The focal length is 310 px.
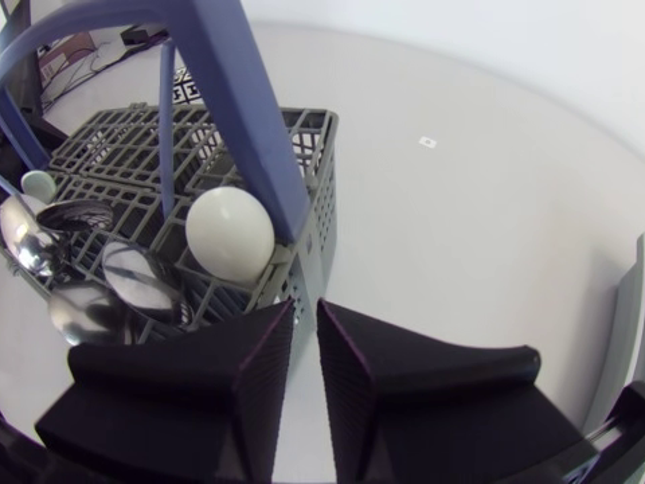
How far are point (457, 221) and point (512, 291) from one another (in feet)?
0.261

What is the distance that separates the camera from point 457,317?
0.207 meters

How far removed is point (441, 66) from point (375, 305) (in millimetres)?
423

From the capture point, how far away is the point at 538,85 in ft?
1.240

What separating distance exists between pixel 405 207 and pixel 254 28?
2.064 feet

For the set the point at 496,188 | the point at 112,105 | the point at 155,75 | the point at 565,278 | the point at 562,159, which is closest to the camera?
the point at 565,278

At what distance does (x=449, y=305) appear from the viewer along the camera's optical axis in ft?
0.698

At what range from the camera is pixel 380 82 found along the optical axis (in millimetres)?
391

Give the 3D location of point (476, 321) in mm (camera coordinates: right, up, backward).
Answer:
(115, -61, -203)

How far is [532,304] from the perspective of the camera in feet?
0.669

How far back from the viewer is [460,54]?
434mm

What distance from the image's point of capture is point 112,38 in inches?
36.76

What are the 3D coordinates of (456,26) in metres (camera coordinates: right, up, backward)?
(0.238, 0.369, -0.395)

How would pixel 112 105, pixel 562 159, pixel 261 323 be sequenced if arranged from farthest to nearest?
pixel 112 105 → pixel 562 159 → pixel 261 323

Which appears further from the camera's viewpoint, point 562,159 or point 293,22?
point 293,22

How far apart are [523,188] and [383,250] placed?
0.176 meters

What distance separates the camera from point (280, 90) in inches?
15.53

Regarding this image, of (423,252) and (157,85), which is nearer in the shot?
(423,252)

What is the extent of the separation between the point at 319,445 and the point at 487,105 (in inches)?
17.24

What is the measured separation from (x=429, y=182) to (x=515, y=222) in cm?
9.4

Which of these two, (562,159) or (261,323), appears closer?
(261,323)

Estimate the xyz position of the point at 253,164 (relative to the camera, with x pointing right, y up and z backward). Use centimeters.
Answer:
(-2.5, 2.8, -10.6)

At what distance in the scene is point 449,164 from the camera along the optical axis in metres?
0.292
